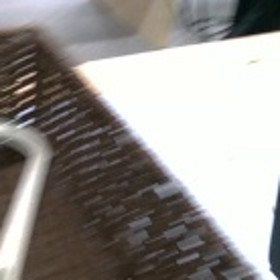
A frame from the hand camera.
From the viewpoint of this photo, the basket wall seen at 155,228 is 244 millimeters away.
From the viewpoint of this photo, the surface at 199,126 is 478 millimeters away.
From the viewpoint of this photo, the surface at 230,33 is 1740 millimeters away.
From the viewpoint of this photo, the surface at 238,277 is 195 millimeters away.
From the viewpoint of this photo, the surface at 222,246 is 200 millimeters away.
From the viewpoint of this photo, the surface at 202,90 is 537 millimeters away.
